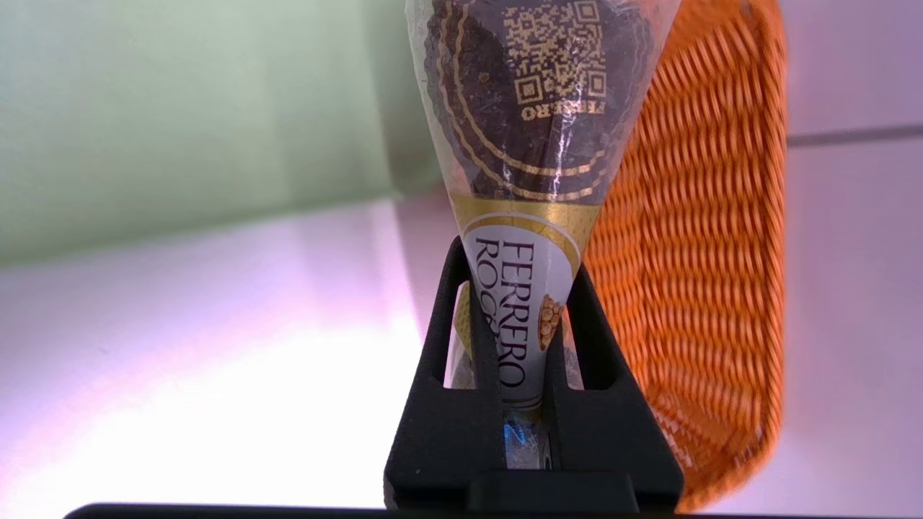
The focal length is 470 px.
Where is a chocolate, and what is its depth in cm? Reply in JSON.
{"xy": [536, 62], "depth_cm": 6.9}
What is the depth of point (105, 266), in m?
0.214
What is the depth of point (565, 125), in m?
0.071
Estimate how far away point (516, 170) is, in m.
0.074
